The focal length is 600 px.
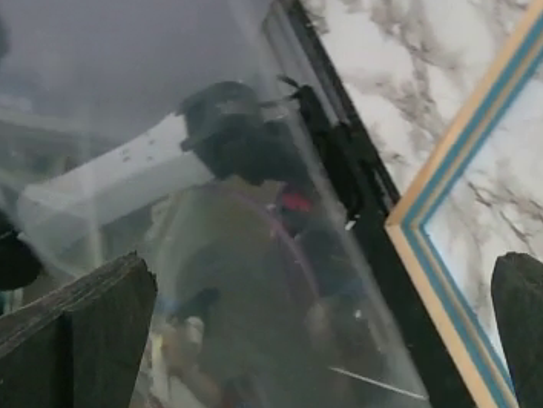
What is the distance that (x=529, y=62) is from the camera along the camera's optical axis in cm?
40.4

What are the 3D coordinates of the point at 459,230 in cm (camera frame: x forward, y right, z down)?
(45.1, 14.5, 2.1)

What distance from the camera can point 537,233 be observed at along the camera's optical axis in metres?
0.384

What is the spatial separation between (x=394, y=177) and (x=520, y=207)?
0.150m

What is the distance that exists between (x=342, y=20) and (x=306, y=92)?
94 millimetres

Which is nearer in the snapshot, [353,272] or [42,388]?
[42,388]

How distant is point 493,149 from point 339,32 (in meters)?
0.288

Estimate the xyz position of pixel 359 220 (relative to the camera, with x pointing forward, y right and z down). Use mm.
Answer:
(575, 85, 15)

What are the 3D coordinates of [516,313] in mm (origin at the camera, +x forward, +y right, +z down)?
(124, 52, 24)

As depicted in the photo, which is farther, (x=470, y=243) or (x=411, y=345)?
(x=411, y=345)

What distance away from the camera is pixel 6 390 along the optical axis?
0.089m

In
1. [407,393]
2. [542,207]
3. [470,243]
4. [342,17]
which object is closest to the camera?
[542,207]

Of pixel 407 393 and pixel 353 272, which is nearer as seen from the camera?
pixel 407 393

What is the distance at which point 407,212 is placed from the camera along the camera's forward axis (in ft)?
1.586

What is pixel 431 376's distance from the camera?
45.9cm

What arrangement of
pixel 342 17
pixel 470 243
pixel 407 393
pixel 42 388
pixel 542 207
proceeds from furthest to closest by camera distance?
1. pixel 342 17
2. pixel 407 393
3. pixel 470 243
4. pixel 542 207
5. pixel 42 388

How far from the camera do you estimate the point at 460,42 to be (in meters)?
0.476

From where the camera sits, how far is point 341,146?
615 mm

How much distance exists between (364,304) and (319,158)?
0.559ft

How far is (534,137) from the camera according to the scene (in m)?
0.396

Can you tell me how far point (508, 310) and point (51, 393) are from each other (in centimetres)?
9.2

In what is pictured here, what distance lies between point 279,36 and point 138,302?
2.287ft

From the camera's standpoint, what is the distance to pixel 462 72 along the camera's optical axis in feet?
1.541
